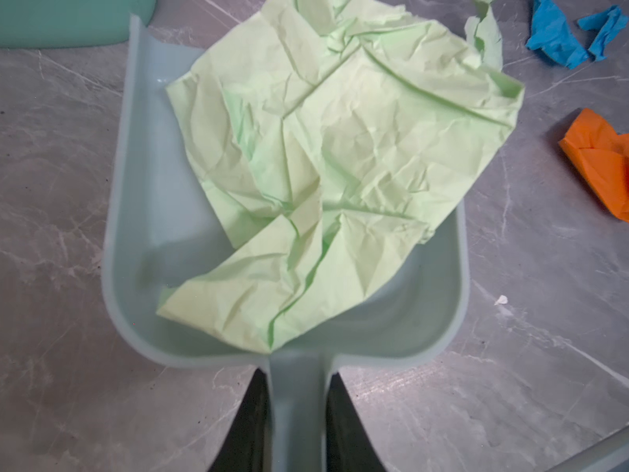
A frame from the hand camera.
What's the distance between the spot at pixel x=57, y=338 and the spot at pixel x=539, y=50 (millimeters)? about 504 millimetres
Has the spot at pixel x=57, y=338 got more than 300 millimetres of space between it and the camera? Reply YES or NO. NO
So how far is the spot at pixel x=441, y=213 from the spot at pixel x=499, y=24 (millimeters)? about 326 millimetres
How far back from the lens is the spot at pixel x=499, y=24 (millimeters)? about 298 millimetres
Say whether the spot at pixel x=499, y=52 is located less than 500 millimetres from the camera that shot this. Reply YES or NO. YES
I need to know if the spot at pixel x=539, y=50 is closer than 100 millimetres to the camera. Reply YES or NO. NO
